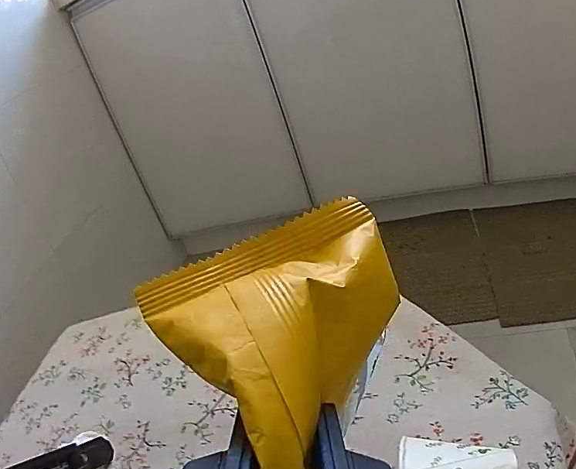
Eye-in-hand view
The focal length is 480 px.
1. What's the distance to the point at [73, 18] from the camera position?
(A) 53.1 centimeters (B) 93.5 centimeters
B
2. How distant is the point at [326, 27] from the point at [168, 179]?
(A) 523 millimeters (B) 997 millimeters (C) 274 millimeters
A
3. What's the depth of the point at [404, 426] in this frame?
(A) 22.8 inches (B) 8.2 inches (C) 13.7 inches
C
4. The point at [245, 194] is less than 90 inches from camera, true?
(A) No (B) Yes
B
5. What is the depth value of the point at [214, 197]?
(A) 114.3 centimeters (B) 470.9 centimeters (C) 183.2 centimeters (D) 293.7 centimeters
A
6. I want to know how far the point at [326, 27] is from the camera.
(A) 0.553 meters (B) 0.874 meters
B
